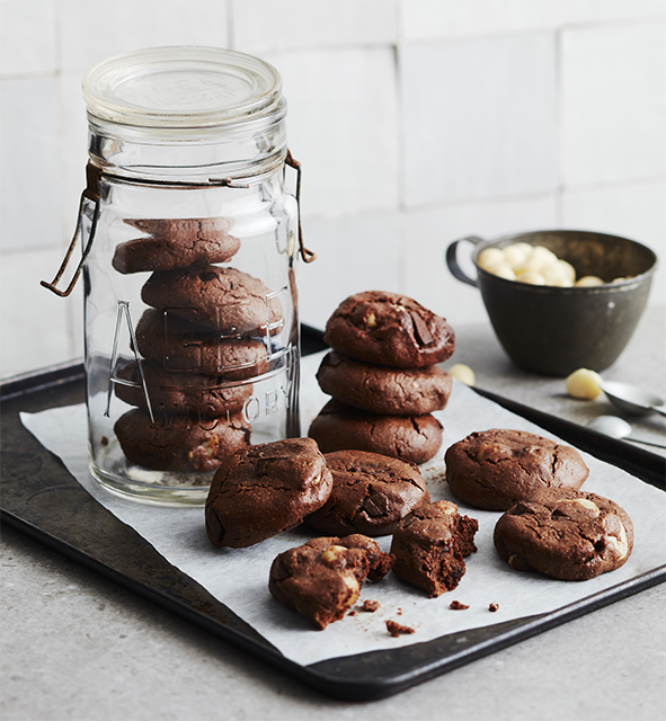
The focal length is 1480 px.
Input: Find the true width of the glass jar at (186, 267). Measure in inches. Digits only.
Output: 4.6
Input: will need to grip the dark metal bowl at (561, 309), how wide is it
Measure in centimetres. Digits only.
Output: 9.8
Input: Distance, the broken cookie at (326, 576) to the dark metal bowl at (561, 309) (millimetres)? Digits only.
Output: 319
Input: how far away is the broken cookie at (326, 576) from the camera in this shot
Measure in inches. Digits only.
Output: 24.0
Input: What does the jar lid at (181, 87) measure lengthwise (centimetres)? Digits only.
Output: 9.3
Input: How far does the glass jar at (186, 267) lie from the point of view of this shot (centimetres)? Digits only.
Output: 68.1
